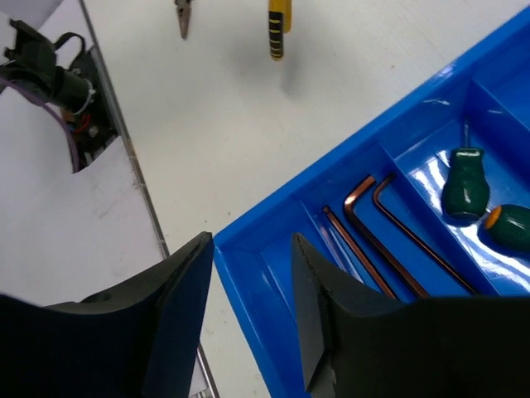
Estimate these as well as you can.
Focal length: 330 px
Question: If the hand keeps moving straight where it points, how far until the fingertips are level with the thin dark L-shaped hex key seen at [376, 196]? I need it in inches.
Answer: The thin dark L-shaped hex key seen at [376, 196]: 4.7 in.

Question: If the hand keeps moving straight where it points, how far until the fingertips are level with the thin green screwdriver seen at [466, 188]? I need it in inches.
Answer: The thin green screwdriver seen at [466, 188]: 3.5 in.

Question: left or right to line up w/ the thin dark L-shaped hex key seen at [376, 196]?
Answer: It's right for the thin dark L-shaped hex key seen at [376, 196].

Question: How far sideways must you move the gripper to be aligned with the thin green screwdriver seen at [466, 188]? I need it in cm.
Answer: 16.5 cm to the right, approximately.

